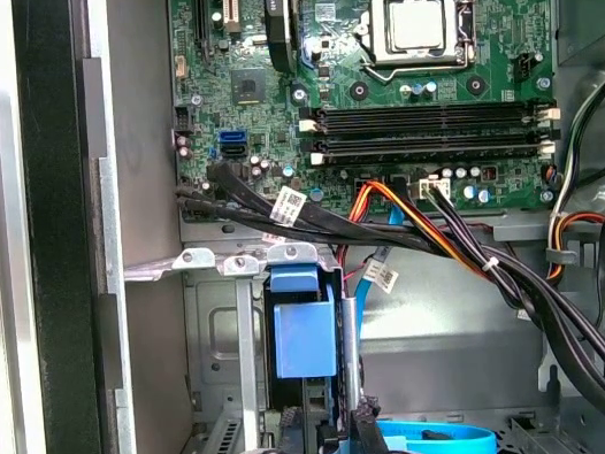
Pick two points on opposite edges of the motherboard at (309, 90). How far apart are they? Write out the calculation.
Physical span ≈ 24.3 cm
Endpoints: (175, 90), (551, 90)
Span in pixels = 551 - 175 = 376 px
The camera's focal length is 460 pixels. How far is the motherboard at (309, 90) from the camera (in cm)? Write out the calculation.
Depth = focal length × physical span / span in pixels = 460 × 24.3 / 376 = 29.7 cm
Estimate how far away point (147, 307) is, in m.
0.24
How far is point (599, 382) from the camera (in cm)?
19.4
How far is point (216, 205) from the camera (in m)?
0.26
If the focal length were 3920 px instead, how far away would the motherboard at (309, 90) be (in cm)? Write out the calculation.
Depth = focal length × physical span / span in pixels = 3920 × 24.3 / 376 = 253.3 cm
